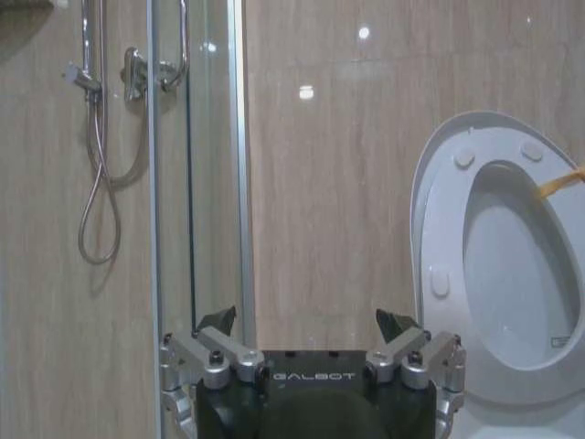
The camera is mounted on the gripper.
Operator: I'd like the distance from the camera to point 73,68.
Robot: Roughly 0.829m.
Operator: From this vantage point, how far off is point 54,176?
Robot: Estimated at 0.954m.
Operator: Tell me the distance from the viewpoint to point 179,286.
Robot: Around 0.496m.
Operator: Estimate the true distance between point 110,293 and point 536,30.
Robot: My estimate is 1.467m.
